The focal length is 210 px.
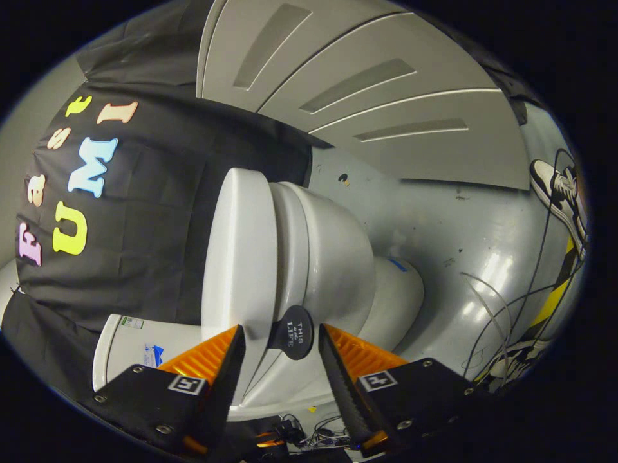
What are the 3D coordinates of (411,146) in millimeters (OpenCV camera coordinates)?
(172, -161, 293)

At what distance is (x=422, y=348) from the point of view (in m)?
0.36

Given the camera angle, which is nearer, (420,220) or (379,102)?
(379,102)

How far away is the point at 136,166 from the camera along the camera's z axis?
0.72m

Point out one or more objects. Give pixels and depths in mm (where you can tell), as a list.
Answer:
- grey floor (445, 237): 420 mm
- black cloth wall (162, 212): 808 mm
- toilet lid (239, 256)
- tank (135, 343): 269 mm
- shoe (557, 186)

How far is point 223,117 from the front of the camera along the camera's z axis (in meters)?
0.87

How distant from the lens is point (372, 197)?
0.64 m

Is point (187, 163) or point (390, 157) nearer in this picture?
point (390, 157)

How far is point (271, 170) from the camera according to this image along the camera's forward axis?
3.303 feet

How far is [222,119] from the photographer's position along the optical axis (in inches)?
34.21

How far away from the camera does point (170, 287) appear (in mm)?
849

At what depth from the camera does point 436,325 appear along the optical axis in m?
0.36

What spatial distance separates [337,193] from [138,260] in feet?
3.24

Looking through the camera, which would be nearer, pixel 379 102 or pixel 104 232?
pixel 379 102

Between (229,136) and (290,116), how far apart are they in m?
0.75

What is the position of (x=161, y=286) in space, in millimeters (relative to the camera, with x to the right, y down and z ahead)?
(-724, 312, 829)

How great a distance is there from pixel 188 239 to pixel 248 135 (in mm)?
666

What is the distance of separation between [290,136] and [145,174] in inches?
30.50
